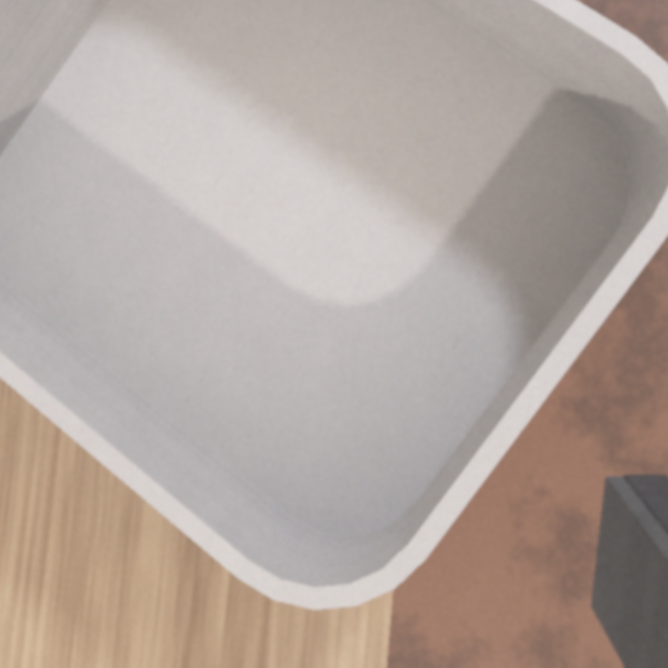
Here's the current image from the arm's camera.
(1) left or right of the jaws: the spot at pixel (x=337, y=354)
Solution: right
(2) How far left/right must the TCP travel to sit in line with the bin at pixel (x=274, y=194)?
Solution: right 0.6 centimeters
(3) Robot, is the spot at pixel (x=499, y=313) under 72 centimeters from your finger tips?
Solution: yes
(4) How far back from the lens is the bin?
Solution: approx. 42.3 centimeters
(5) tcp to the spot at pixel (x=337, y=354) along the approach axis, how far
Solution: approx. 28.9 centimeters
